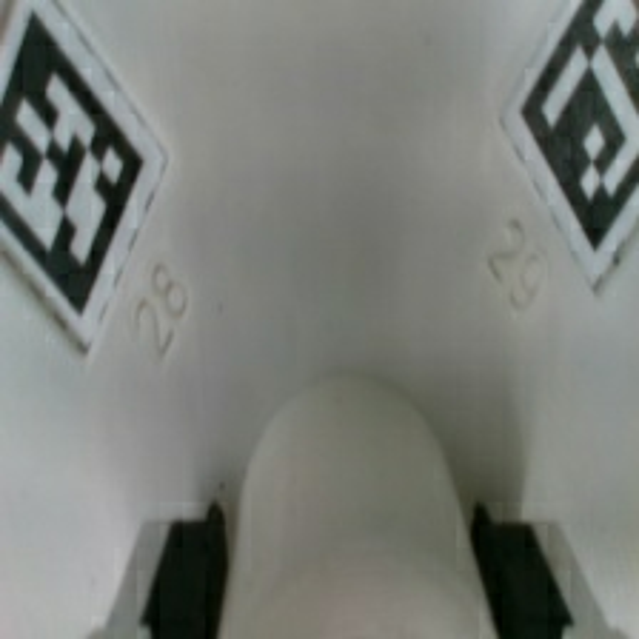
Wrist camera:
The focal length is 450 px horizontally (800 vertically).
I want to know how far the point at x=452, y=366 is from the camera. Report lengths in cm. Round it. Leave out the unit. 8
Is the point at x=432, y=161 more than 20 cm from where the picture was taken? nope
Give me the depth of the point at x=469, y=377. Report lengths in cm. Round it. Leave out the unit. 8
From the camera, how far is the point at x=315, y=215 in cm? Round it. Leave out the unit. 8
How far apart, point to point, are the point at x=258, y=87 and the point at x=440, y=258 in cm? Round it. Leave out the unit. 4
